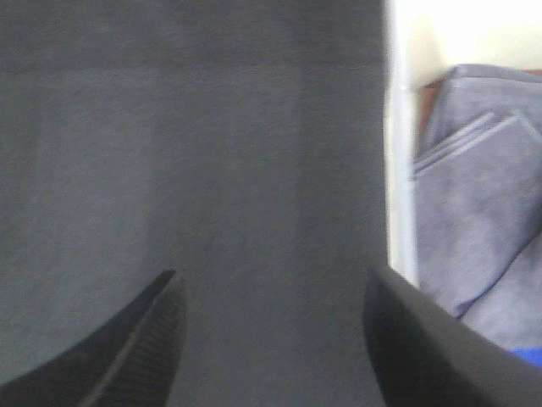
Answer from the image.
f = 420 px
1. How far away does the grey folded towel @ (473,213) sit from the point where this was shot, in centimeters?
It's roughly 38.9 cm from the lens.
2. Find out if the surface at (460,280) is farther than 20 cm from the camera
yes
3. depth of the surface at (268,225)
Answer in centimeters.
That's 43.2 cm.
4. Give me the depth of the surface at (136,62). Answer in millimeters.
491 mm, roughly.
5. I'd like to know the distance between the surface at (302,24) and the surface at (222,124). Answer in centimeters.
About 13.9 cm.
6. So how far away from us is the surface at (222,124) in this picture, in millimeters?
Roughly 460 mm from the viewpoint.
